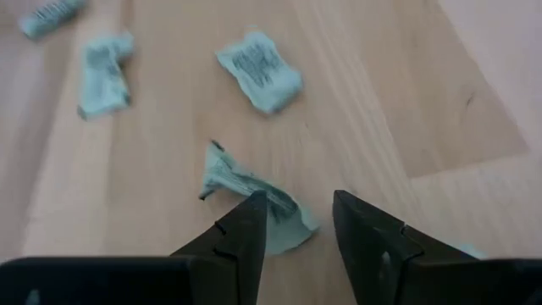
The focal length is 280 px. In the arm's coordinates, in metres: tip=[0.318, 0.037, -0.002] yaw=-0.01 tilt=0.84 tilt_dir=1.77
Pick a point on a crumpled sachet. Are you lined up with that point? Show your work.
Crumpled sachet: at (238, 183)
Where the gripper would land if it went straight down: (301, 205)
Gap right in the image ≈ -0.026 m
Gap up in the image ≈ 0.009 m
Image right, in the arm's axes = (cos(yaw), sin(yaw)) = (cos(-0.01), sin(-0.01)) = (1.000, -0.010)
Image up, in the arm's axes = (-sin(yaw), cos(yaw)) = (0.010, 1.000)
Move = gap right × image right + gap up × image up = -0.026 × (1.000, -0.010) + 0.009 × (0.010, 1.000) = (-0.026, 0.009) m
Goal = tip + move = (0.318, 0.037) + (-0.026, 0.009) = (0.292, 0.046) m
Distance to move = √((-0.026)² + 0.009²) = 0.028 m
Lined up (within 0.02 m)? 0.028 ≥ 0.02, so no
